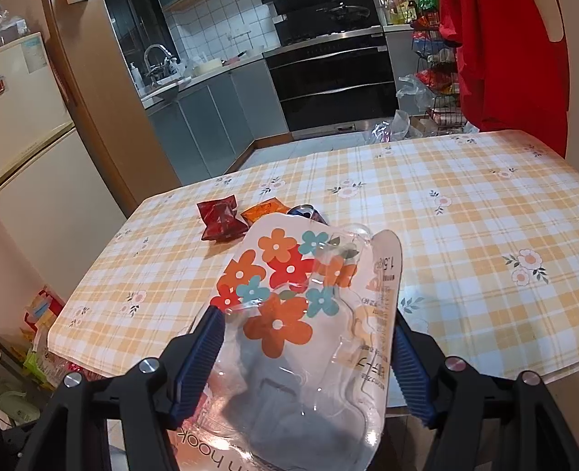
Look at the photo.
what depth is point x=451, y=93 at
A rough figure will do.

45 in.

I want to know how far point x=396, y=28 is from the camera. A rough figure will do.

55 in.

What's the extra depth of point x=175, y=18 beyond point x=67, y=189? A rough figure will do.

46 in.

how far away is point x=109, y=195 from the camera in this shot
A rough figure will do.

40 in.

is point x=370, y=279 more distant from the lens than point x=154, y=247
Return a boolean.

False

Point x=451, y=93 from point x=109, y=195, distance? A rough figure will do.

67 in.

